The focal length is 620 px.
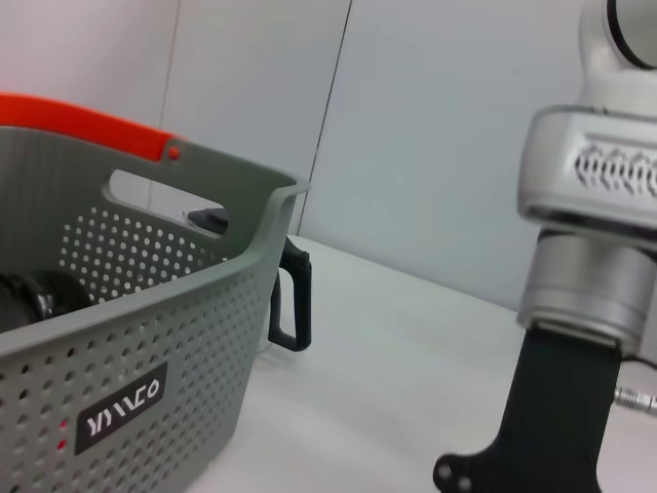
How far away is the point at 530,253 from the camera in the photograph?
0.885m

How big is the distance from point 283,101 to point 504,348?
435 millimetres

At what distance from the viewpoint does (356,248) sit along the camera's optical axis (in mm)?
984

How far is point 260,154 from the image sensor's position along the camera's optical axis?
0.846 m

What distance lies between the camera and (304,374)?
1.858 ft

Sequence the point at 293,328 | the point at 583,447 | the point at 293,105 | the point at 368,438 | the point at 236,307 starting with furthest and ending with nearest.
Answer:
the point at 293,105, the point at 293,328, the point at 368,438, the point at 236,307, the point at 583,447

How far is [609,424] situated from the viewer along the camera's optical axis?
0.619 meters

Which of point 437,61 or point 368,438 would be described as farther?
point 437,61

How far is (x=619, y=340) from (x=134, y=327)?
217 mm

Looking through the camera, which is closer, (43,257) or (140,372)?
(140,372)

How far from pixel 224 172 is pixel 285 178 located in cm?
5.4

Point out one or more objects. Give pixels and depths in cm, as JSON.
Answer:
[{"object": "bin", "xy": [154, 340], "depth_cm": 28.6}, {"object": "black handle", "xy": [299, 304], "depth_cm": 55.5}]

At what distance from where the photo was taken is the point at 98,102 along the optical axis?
1.859 feet

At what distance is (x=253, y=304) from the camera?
15.12 inches

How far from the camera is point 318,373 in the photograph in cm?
57.5

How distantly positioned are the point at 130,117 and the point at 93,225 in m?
0.159

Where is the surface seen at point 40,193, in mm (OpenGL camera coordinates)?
(-218, 44, -489)

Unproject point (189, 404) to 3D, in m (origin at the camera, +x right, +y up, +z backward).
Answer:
(-0.072, -0.083, -0.340)
